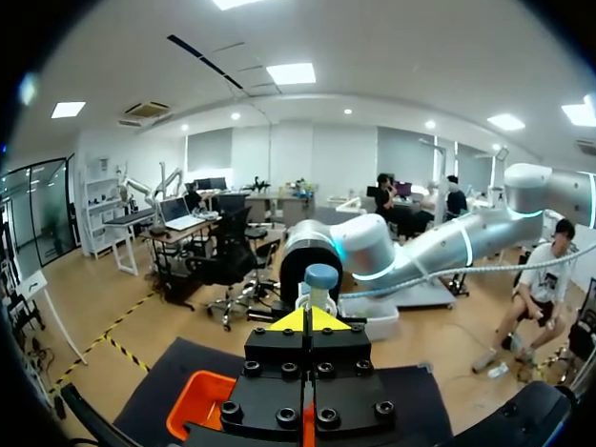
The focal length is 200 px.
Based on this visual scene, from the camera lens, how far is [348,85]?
2.511 meters

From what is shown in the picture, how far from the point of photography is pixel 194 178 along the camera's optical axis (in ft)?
17.556

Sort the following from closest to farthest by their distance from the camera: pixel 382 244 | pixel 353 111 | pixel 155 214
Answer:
pixel 382 244, pixel 155 214, pixel 353 111

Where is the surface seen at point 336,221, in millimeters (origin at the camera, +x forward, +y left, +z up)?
(1846, -351, 18)

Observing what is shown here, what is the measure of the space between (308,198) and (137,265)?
3.112 meters

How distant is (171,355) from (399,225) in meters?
4.198

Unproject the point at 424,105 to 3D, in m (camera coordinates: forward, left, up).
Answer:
(2.563, -2.158, 2.105)

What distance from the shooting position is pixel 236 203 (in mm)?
3592

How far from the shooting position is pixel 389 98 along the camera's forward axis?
8.764 feet

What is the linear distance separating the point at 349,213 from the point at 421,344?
1.568 metres

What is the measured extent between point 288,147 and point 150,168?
3.637 m

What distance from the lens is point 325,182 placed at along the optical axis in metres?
4.789

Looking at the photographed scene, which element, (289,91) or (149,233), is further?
(289,91)

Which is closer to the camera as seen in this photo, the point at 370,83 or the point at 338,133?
the point at 370,83

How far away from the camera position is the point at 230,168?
202.76 inches

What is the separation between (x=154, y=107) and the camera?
7.978 feet

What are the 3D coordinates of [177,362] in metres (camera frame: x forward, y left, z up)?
(0.349, 0.307, -0.340)

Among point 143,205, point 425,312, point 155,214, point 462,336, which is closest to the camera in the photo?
point 462,336

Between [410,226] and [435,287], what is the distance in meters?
2.148

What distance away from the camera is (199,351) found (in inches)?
15.91

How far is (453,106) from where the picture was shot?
2.164 metres

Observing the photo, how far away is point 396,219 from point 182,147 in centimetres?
618.9

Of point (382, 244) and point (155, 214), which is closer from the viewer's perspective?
point (382, 244)
